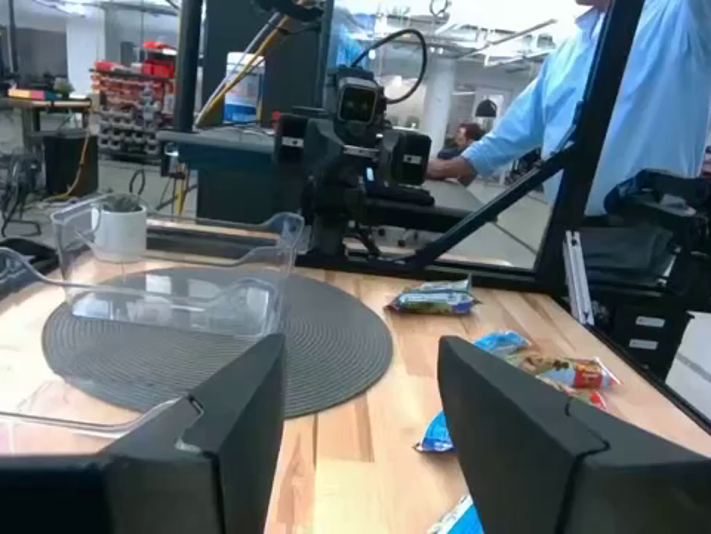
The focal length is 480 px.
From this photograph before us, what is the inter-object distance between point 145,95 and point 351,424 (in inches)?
141.38

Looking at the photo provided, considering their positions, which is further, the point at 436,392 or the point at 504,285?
the point at 504,285

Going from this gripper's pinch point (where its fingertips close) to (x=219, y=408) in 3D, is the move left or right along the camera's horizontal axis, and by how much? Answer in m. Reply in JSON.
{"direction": "left", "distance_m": 0.022}

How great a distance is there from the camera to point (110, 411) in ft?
0.998

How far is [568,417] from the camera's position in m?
0.069

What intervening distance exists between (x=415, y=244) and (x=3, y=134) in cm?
348.6

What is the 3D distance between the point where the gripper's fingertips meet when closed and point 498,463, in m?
0.039

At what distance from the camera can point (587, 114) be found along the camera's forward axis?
0.632 metres

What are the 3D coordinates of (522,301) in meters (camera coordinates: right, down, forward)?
(0.194, 0.041, 0.576)

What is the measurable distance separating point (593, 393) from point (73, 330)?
432mm

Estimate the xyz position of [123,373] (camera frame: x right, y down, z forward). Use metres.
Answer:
(-0.171, 0.078, 0.340)

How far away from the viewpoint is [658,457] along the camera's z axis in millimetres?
59

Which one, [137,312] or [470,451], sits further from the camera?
[137,312]

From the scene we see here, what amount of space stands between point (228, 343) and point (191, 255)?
216 millimetres

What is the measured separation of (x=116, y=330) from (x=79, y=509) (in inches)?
15.68

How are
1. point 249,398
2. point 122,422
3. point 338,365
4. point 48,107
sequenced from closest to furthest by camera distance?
point 249,398 < point 122,422 < point 338,365 < point 48,107

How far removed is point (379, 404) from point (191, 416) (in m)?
0.306

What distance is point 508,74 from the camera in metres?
3.208

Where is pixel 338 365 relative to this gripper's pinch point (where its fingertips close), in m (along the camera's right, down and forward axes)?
(-0.016, 0.061, 0.284)

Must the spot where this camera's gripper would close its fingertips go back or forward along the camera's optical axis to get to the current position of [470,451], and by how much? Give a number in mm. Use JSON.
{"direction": "back", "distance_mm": 21}

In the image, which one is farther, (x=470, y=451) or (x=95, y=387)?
(x=95, y=387)

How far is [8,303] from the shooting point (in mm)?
397

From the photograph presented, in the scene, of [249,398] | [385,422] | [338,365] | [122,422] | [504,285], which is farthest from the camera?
[504,285]

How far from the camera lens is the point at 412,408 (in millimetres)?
359

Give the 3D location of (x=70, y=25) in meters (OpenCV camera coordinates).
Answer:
(-2.051, -1.733, 3.289)

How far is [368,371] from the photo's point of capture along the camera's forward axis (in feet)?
1.291

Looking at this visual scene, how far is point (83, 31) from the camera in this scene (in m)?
3.332
